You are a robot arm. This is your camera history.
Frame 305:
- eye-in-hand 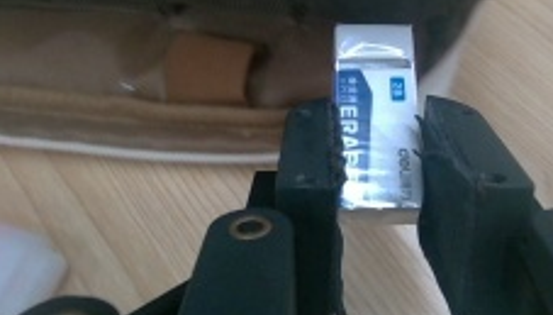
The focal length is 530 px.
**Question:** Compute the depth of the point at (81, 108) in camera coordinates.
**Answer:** The depth is 16.9 centimeters.

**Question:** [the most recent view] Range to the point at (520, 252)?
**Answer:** Its depth is about 6.9 centimeters.

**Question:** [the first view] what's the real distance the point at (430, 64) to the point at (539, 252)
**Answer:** Roughly 9.4 centimeters.

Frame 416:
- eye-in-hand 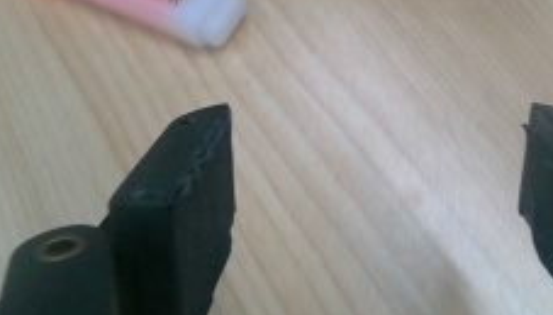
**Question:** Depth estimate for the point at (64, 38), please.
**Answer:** That's 20.1 centimeters.

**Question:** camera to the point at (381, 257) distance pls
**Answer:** I'd say 15.1 centimeters.

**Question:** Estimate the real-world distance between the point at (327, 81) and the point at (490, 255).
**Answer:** approx 7.4 centimeters

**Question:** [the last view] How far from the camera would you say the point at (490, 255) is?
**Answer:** About 14.5 centimeters from the camera.

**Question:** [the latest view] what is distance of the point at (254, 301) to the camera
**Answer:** Estimated at 15.2 centimeters.

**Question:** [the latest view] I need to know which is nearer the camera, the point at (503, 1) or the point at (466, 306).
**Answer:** The point at (466, 306).

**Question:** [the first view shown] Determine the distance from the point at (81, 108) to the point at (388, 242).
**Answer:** My estimate is 10.1 centimeters.

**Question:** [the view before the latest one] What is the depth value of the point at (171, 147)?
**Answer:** The depth is 16.0 centimeters.

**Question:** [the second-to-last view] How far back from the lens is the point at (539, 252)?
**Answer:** It's about 6.4 centimeters away.

